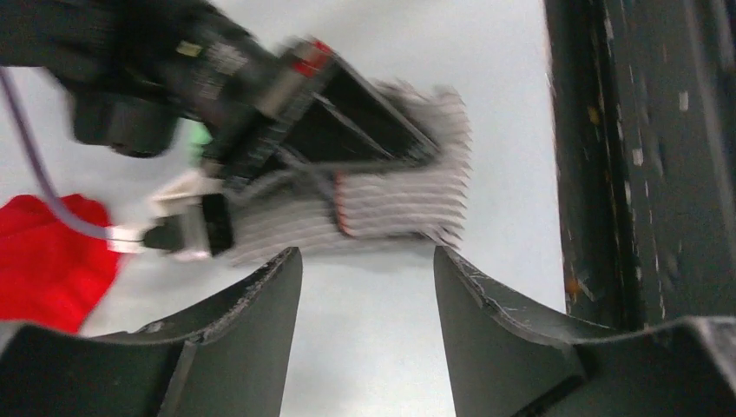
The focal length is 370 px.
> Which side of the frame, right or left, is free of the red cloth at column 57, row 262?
Right
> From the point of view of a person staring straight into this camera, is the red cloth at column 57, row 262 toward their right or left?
Right
